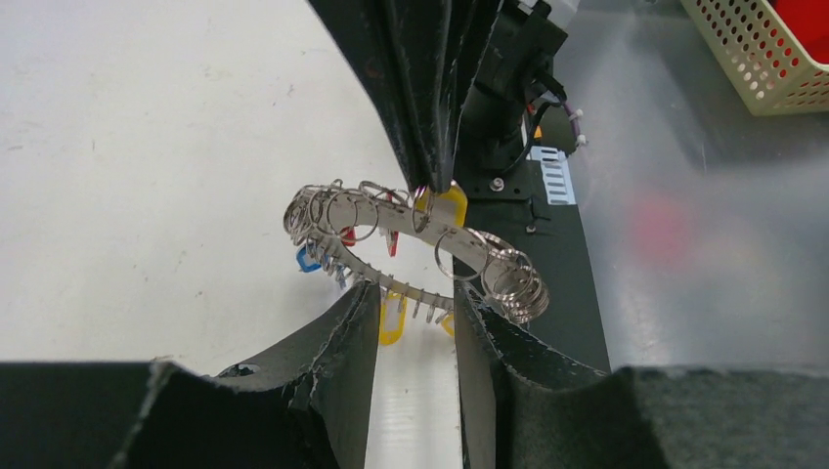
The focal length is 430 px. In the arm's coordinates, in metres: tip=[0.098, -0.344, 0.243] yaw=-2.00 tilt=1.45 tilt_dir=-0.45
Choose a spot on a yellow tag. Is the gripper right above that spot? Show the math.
Yellow tag: pixel (392, 329)
Spot straight below the gripper: (392, 406)
Error right in the image ≈ -0.002 m
Error up in the image ≈ 0.058 m
Image right, in the arm's axes = (cos(yaw), sin(yaw)) = (cos(-2.00), sin(-2.00)) = (-0.416, -0.909)
Image up, in the arm's axes = (-sin(yaw), cos(yaw)) = (0.909, -0.416)
Move = error right · image right + error up · image up = -0.002 · (-0.416, -0.909) + 0.058 · (0.909, -0.416) = (0.054, -0.022) m
New position = tip + move = (0.098, -0.344) + (0.054, -0.022) = (0.152, -0.366) m
Distance to move = √(0.054² + (-0.022)²) = 0.058 m
Lined up (within 0.02 m)? 0.058 ≥ 0.02, so no
